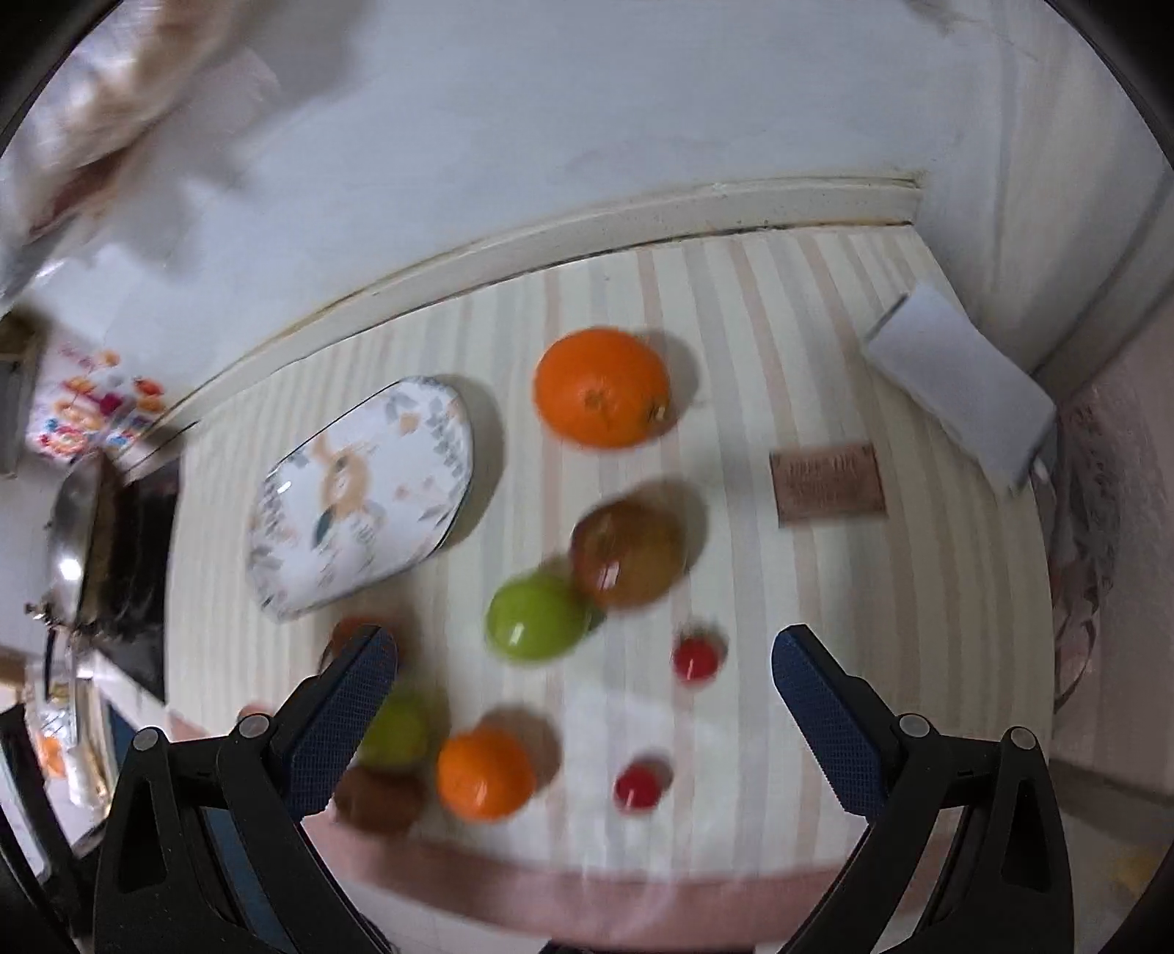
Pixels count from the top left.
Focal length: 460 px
If the robot exchanged the positions of the red-brown apple and the brown card at 826,485, would the red-brown apple appear on the left or right of the brown card at 826,485?
(A) left
(B) right
-> (B) right
To group a napkin with the brown card at 826,485, which side of the photo, left or right, should it be placed on?
(A) left
(B) right
-> (B) right
If the white box at 960,384 is the target, which direction of camera turn would correct the aim, right or left?
(A) left
(B) right
-> (B) right
